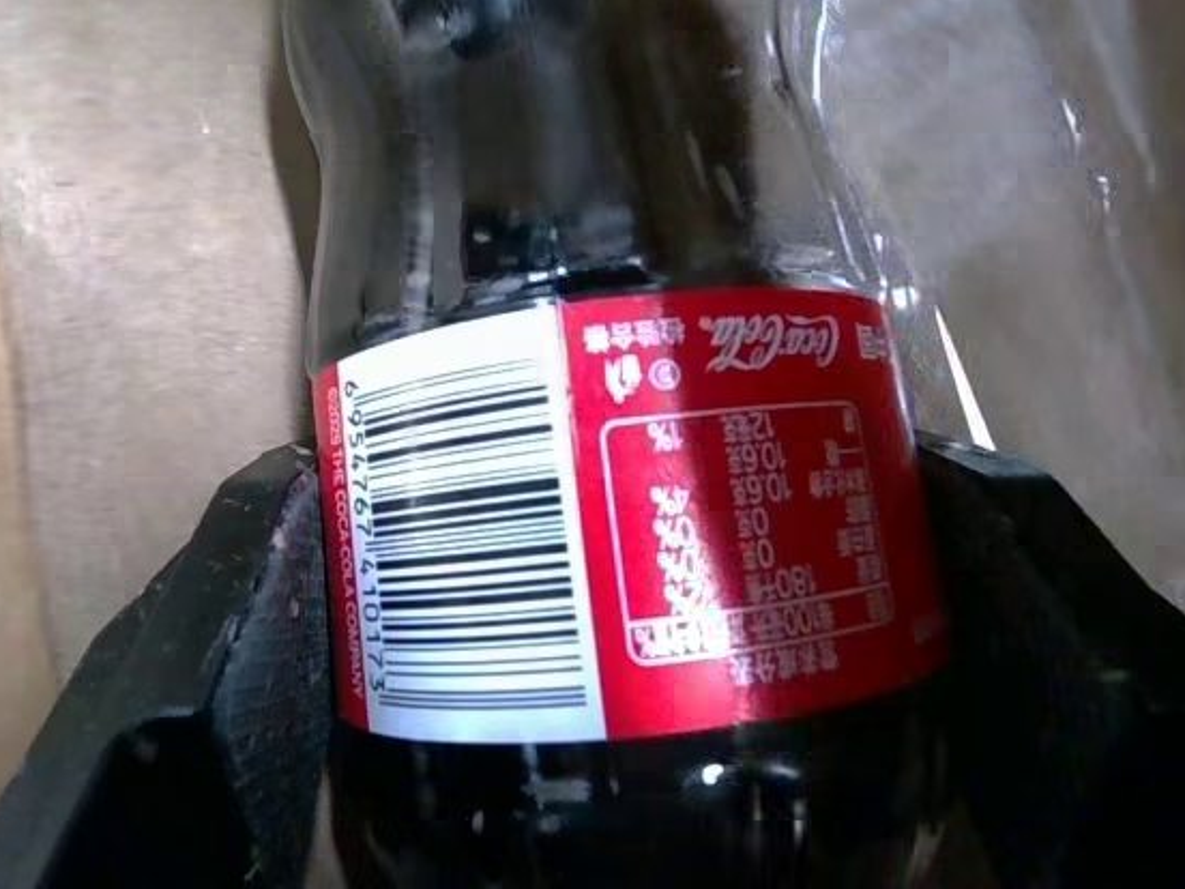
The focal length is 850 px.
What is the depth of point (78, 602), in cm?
9.0
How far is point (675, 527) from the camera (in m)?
0.067
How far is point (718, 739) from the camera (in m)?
0.064
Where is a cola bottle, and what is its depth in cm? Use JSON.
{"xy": [638, 643], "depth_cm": 6.5}
